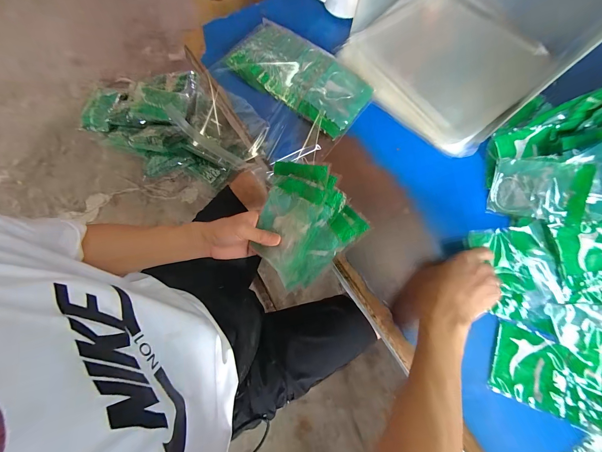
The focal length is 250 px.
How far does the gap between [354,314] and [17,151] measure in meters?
1.844

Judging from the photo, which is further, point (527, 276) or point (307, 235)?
point (527, 276)

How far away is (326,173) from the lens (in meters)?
0.357

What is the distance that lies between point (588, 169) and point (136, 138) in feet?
4.936

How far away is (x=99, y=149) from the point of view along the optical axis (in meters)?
1.272

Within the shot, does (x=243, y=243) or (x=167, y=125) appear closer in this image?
(x=243, y=243)

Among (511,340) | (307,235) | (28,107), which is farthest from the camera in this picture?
(28,107)

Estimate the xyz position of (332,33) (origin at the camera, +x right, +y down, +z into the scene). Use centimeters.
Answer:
(7.5, -45.6, 60.5)

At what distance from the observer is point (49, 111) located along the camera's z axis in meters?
1.387

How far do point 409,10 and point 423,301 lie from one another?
2.059ft

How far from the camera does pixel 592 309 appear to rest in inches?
15.98

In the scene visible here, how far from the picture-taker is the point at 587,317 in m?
0.403

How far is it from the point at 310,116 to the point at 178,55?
4.719ft

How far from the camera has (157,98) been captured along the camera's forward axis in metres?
1.236

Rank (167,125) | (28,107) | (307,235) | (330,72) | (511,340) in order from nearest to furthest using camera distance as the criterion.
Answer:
1. (307,235)
2. (511,340)
3. (330,72)
4. (167,125)
5. (28,107)

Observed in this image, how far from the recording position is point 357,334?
0.446m

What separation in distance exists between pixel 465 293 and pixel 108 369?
1.332 feet

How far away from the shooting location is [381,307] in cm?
40.8

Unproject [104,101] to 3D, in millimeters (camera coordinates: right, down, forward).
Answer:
(-1038, -658, 1345)

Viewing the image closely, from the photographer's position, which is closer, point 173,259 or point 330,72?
point 173,259

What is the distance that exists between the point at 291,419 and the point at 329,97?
1130 mm

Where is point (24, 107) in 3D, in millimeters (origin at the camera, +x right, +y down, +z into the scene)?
(-1524, -654, 1405)

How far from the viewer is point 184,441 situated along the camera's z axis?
280 mm
